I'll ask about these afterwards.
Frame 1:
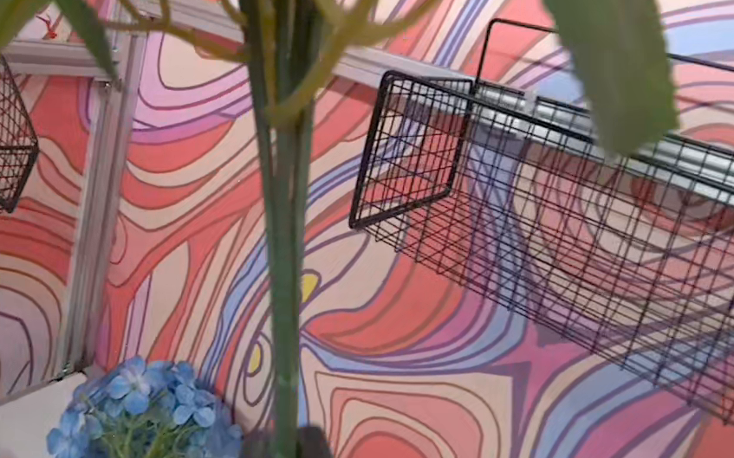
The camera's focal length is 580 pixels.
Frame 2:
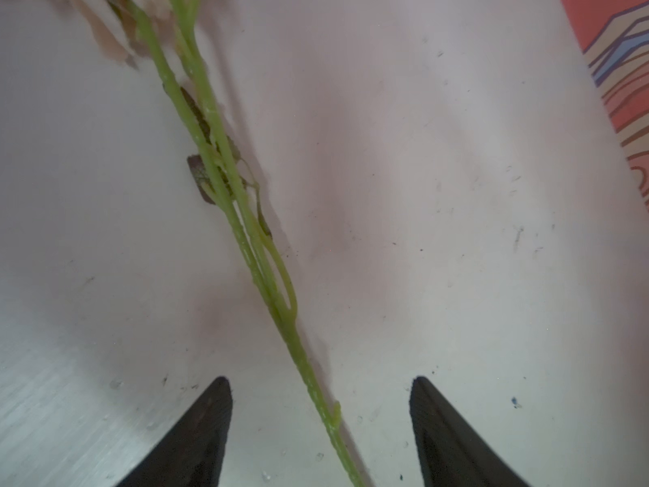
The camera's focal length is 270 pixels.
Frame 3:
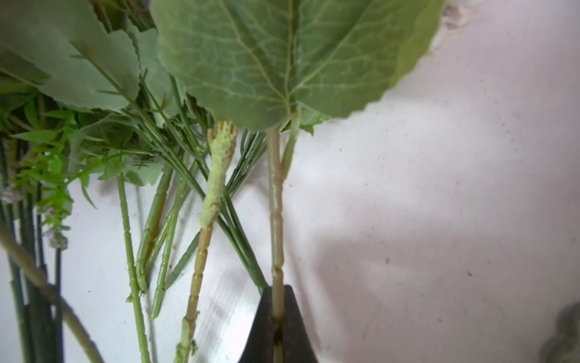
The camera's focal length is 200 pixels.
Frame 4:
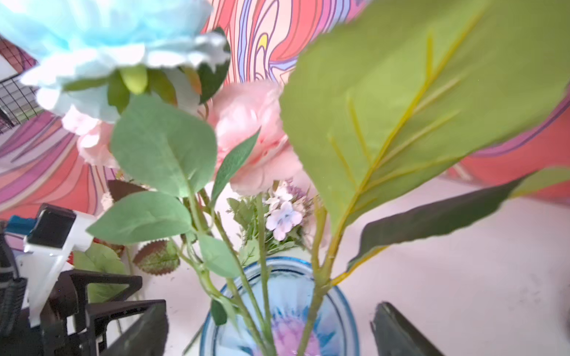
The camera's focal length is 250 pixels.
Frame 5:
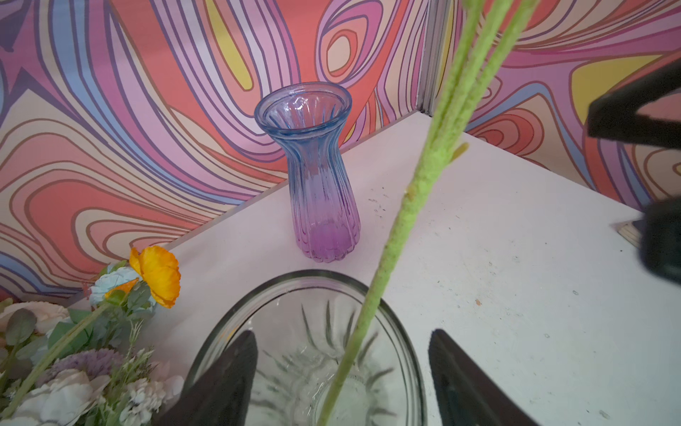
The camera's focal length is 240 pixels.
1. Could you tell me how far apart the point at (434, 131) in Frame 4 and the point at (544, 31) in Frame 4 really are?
I get 4cm.
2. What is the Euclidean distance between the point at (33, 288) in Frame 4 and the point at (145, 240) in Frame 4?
approx 16cm
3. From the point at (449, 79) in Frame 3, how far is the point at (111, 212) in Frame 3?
Around 29cm, point to point.
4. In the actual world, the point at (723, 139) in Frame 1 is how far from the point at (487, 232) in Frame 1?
Somewhere around 17cm.
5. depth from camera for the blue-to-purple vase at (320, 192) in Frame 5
I'd estimate 29cm.
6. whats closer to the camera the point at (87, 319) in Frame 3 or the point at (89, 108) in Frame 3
The point at (89, 108) in Frame 3 is nearer the lens.
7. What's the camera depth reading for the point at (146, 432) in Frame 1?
The depth is 57cm.
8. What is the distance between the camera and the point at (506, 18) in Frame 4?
About 7cm.
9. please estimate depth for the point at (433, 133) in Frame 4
10cm from the camera.
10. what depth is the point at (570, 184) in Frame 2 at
Its depth is about 25cm.
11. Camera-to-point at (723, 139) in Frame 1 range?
Its depth is about 42cm.
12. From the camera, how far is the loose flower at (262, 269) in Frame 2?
Roughly 12cm from the viewpoint.
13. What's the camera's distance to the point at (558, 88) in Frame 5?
44cm or so.
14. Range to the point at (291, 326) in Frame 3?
It's roughly 7cm from the lens.
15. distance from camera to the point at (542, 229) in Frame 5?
38cm from the camera.
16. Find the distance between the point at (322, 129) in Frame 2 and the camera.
Roughly 14cm from the viewpoint.
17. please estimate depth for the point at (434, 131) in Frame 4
Roughly 10cm from the viewpoint.
